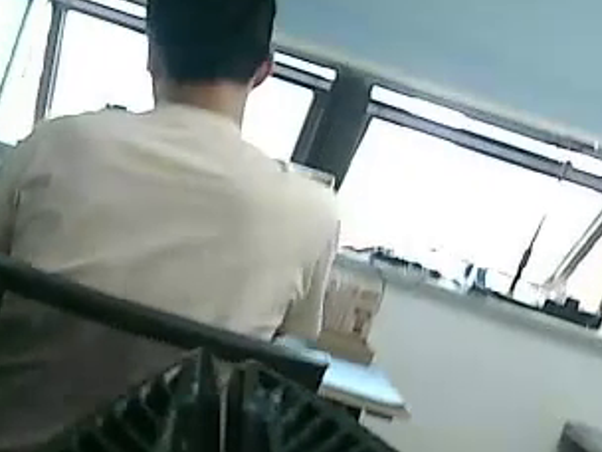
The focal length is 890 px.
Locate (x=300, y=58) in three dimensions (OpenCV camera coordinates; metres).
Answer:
(-0.003, -0.410, 2.189)

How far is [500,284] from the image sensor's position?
91.36 inches

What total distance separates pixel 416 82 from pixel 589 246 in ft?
2.04

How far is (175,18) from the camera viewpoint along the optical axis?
40.70 inches

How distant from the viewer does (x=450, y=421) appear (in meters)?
2.33

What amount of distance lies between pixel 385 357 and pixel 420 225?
1.162 ft

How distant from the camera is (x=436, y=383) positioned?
2.32 meters

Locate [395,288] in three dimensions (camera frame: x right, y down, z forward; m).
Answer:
(0.241, 0.160, 2.294)

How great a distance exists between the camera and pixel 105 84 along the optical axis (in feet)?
7.19

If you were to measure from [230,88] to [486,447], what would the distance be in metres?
1.58

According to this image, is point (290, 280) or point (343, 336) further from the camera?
point (343, 336)

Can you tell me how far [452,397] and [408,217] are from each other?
0.48 m

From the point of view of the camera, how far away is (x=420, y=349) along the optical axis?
7.583 ft

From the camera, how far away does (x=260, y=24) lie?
3.488 ft

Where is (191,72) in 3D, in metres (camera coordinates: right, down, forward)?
(-0.129, -0.180, 1.045)

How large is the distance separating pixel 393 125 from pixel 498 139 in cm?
26.7

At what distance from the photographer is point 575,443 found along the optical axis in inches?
93.27

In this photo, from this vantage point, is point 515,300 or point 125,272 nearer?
point 125,272

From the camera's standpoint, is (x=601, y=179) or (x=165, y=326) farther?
(x=601, y=179)

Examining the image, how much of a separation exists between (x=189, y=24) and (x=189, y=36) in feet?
0.04

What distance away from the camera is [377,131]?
2251mm
